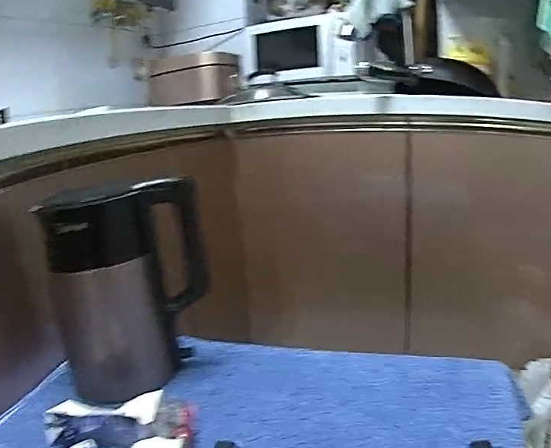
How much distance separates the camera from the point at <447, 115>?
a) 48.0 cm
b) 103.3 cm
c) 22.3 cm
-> b)
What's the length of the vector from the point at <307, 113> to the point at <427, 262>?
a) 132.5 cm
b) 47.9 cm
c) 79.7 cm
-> b)
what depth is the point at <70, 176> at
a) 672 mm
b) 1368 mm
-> a)
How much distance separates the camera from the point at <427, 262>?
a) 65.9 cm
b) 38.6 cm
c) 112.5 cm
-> c)
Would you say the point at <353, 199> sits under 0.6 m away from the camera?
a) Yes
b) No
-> b)
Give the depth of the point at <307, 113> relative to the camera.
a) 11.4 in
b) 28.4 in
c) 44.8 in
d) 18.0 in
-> c)
